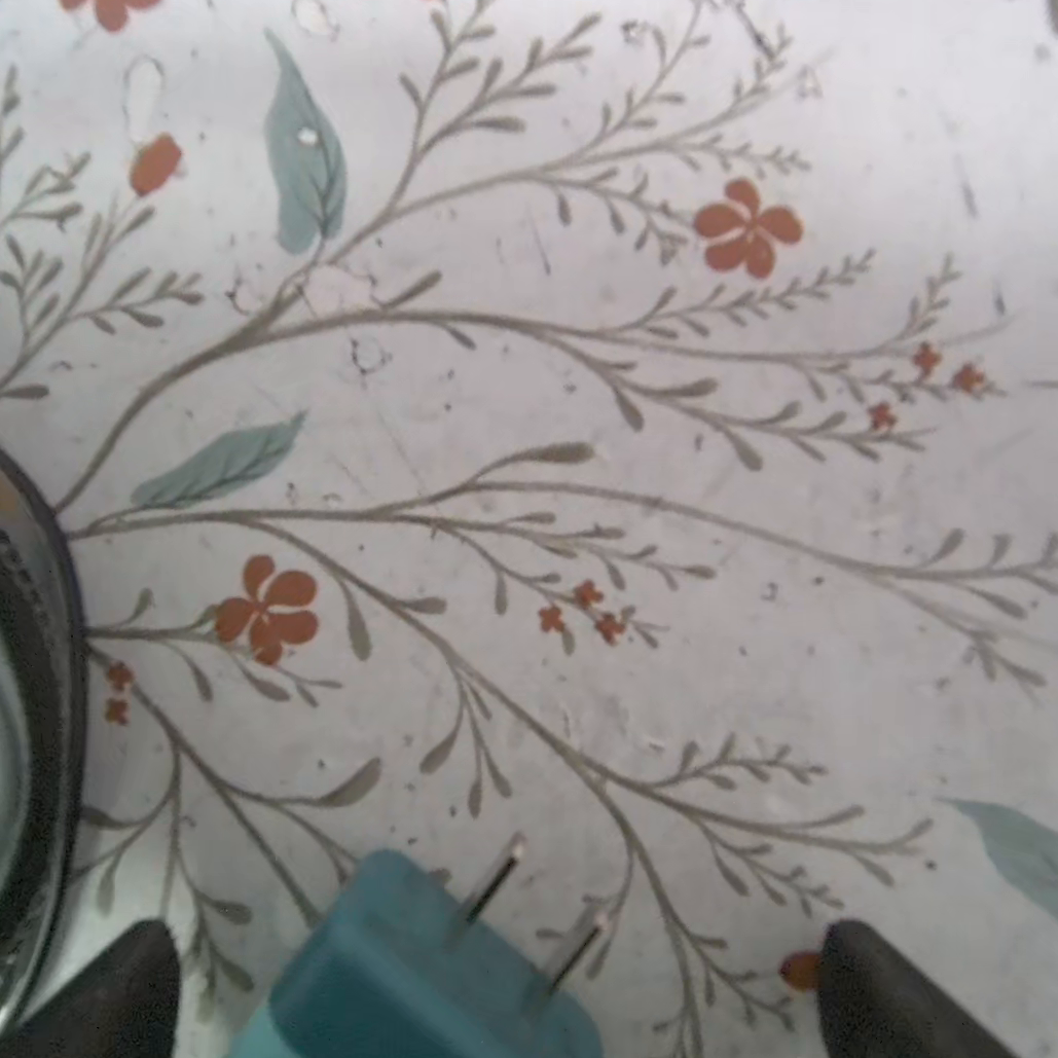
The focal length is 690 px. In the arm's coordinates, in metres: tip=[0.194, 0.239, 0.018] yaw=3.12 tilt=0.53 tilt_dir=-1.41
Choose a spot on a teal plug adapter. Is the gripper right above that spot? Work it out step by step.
Teal plug adapter: at (409, 1034)
Spot straight below the gripper: (505, 966)
Gap right in the image ~ -0.008 m
Gap up in the image ~ 0.003 m
Image right, in the arm's axes = (cos(yaw), sin(yaw)) = (cos(3.12), sin(3.12)) = (-1.000, 0.022)
Image up, in the arm's axes = (-sin(yaw), cos(yaw)) = (-0.022, -1.000)
Move = gap right * image right + gap up * image up = -0.008 * (-1.000, 0.022) + 0.003 * (-0.022, -1.000) = (0.008, -0.003) m
New position = tip + move = (0.194, 0.239) + (0.008, -0.003) = (0.202, 0.236) m
Length of the move = sqrt(0.008**2 + (-0.003)**2) = 0.009 m
Lined up (within 0.02 m)? 0.009 < 0.02, so yes
